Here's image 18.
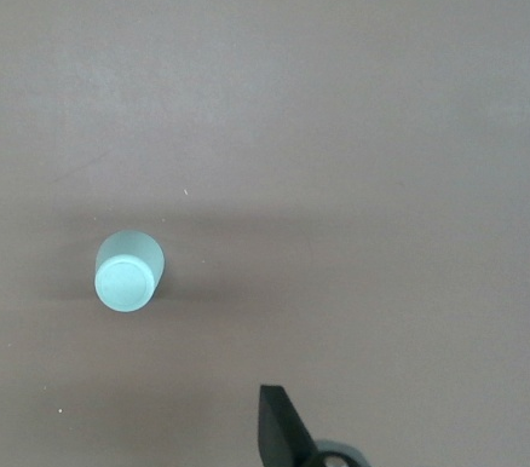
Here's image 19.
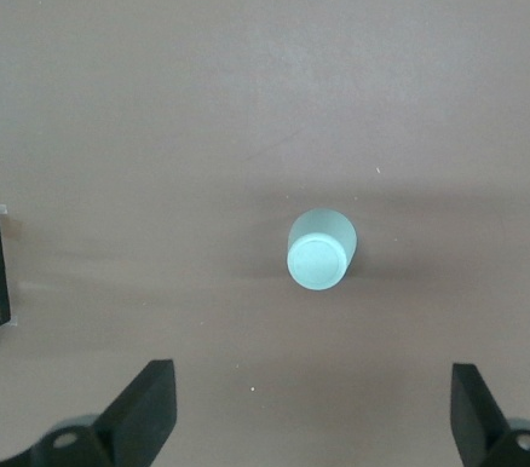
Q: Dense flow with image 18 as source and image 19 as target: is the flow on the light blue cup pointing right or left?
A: right
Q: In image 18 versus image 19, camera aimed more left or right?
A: right
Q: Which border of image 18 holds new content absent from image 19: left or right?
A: right
